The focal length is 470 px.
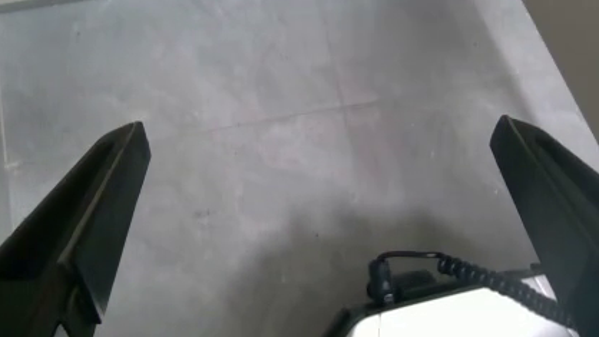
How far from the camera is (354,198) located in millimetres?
742

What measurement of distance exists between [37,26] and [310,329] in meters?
0.658

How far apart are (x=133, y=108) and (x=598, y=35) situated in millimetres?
662

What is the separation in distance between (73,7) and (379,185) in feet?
1.927

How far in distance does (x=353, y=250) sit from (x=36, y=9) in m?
0.656

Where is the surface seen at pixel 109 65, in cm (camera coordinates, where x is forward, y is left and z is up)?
(75.5, 31.3, 17.1)

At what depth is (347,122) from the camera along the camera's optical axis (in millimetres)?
759

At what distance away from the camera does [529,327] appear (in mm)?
493

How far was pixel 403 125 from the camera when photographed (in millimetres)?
765

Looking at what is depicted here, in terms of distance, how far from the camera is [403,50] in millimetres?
784

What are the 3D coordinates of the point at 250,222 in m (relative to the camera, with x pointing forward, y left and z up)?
(0.726, 0.078, -0.084)

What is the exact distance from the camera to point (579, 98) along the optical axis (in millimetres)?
643

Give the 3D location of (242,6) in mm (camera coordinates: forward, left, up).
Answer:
(782, 97, 276)

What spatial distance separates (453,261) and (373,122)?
31.4cm

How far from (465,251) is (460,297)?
10.46 inches

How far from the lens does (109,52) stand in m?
0.758

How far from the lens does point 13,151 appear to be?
72.5 cm

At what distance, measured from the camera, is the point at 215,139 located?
2.442ft
